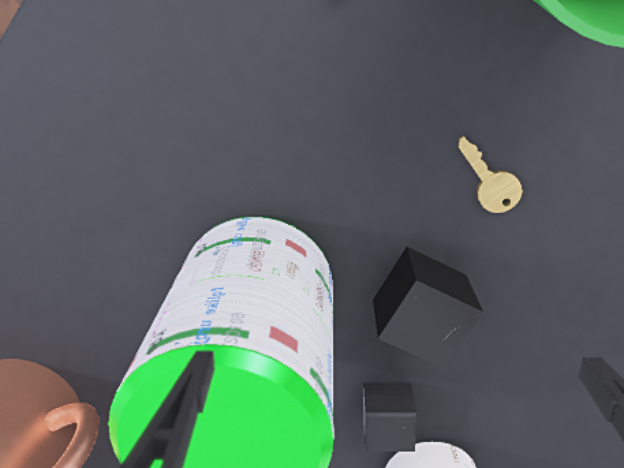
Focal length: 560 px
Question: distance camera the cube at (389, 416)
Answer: 283 mm.

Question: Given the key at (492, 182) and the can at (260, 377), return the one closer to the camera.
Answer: The can.

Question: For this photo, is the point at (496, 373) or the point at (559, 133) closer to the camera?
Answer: The point at (559, 133).

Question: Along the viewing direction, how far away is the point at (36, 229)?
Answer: 275 mm.

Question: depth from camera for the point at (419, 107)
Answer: 244 mm.

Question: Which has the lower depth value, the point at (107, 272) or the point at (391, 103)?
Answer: The point at (391, 103).

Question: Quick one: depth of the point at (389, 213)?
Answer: 266 mm.

